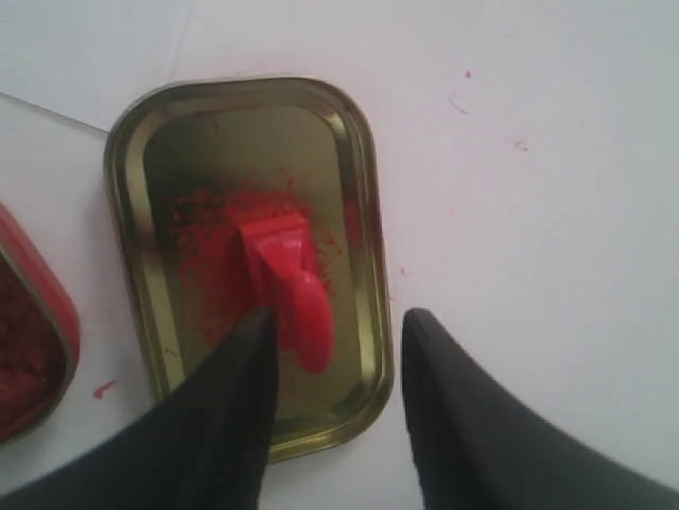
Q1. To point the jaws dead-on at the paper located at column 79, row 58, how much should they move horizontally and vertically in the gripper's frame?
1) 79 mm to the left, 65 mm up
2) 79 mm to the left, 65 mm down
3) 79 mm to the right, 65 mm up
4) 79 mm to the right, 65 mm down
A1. 1

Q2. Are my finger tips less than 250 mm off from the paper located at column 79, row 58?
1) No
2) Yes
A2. 2

